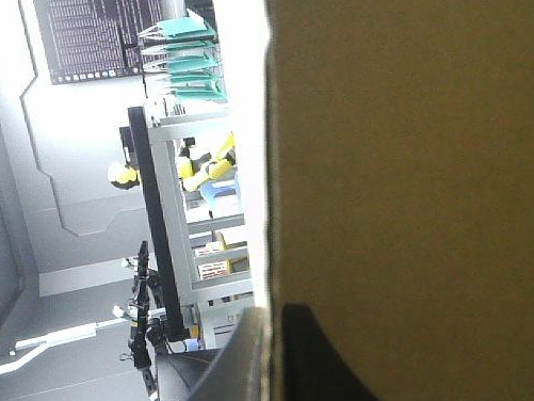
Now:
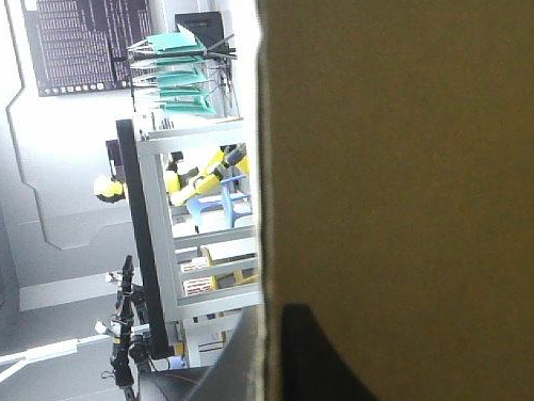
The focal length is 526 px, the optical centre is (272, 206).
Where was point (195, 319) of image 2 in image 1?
[210, 302]
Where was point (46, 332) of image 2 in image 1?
[66, 316]
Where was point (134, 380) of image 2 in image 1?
[152, 362]
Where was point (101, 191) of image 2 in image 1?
[116, 178]
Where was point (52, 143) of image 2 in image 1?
[66, 131]
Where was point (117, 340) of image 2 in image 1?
[135, 324]
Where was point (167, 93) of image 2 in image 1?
[178, 78]
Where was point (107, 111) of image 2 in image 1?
[118, 97]
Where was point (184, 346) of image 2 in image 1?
[200, 328]
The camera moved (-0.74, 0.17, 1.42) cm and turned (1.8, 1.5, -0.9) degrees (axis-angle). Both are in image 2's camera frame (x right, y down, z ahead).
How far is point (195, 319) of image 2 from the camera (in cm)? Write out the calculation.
Same point in image 1: (210, 302)
Lens distortion: small
Corrected for the turn = (210, 302) rotated by (-1.8, -1.5, 0.9) degrees = (194, 318)
Parallax in x = 194 - 195 = -1 px, too small to triangulate
Depth by eye ≈ 205.6 cm
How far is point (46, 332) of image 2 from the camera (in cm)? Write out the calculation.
Same point in image 1: (66, 316)
Lens distortion: small
Corrected for the turn = (66, 316) rotated by (-1.8, -1.5, 0.9) degrees = (47, 331)
Parallax in x = 47 - 46 = 1 px, too small to triangulate
Depth by eye ≈ 474.0 cm
